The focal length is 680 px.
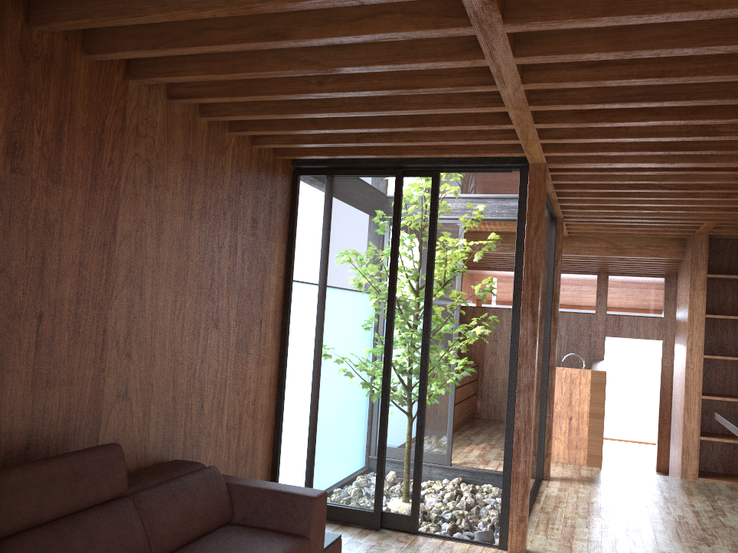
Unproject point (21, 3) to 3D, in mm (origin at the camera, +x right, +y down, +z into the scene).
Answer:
(-1231, -967, 2428)

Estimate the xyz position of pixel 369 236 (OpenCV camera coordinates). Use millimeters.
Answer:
(3, -256, 4372)

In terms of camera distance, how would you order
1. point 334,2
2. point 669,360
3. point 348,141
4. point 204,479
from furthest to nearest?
point 669,360
point 348,141
point 204,479
point 334,2

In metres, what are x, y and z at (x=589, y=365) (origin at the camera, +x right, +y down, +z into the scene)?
(2.93, 1.18, 8.98)

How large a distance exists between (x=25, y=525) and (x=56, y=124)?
4.75 feet

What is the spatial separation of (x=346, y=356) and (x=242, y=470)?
3.09ft

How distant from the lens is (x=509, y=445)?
13.2ft

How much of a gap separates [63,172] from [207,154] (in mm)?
1034

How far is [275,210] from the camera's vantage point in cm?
436

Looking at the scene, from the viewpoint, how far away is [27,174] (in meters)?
2.48

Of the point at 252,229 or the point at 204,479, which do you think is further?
the point at 252,229

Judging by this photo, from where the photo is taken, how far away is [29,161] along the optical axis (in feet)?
8.17

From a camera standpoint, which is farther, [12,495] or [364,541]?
[364,541]

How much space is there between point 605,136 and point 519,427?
67.2 inches

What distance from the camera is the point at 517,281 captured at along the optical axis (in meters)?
4.07

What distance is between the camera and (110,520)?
2522 mm

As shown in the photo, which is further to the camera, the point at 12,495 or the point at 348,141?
the point at 348,141

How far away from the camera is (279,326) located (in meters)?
4.48

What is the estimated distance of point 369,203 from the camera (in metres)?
4.39

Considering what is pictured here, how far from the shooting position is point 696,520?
4.87 m

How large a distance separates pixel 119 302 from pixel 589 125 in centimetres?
230

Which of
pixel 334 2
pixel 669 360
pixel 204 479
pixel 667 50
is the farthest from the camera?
pixel 669 360

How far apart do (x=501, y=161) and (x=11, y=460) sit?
2.99m
